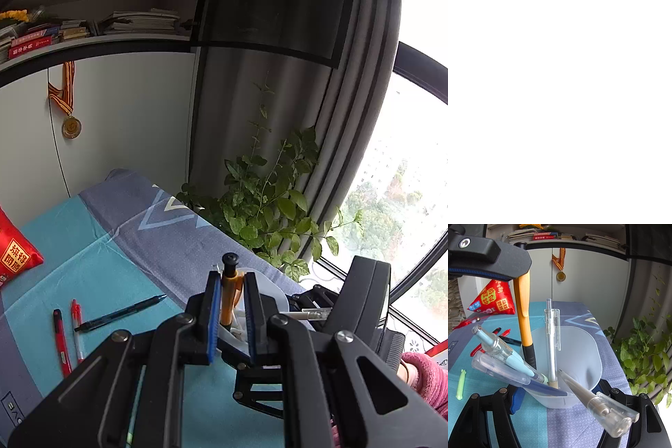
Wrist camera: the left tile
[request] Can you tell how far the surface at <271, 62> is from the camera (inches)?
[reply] ~20.7 in
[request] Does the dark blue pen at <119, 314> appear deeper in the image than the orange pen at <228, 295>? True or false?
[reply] true
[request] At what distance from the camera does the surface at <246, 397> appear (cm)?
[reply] ~12.2 cm
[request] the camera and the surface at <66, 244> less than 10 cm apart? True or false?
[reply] false
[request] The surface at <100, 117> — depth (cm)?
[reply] ~49.9 cm
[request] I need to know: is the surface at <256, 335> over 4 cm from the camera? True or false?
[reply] true
